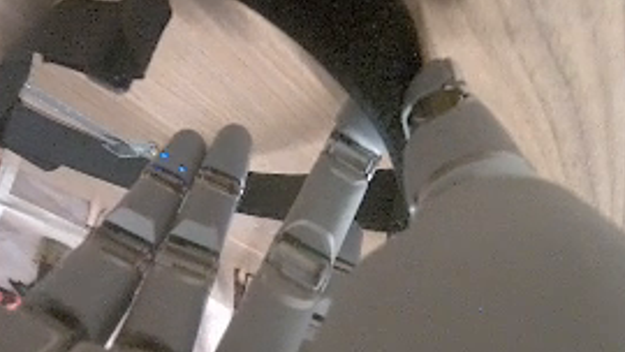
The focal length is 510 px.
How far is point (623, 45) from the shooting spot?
15.0cm

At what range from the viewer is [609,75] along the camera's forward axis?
0.163 metres

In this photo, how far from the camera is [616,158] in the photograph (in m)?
0.206

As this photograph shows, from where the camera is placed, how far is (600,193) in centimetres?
23.7

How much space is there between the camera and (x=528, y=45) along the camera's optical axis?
0.160m

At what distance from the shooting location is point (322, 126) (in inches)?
9.72

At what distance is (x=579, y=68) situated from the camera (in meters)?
0.164

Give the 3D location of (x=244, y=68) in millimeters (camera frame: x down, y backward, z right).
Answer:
(-39, -218, -28)

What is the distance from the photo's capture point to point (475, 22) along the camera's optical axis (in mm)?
158

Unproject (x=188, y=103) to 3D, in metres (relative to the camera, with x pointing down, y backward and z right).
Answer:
(-0.033, -0.268, -0.063)

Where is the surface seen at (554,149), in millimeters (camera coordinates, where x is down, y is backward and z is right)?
(-8, -212, 96)

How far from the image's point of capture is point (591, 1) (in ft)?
0.458
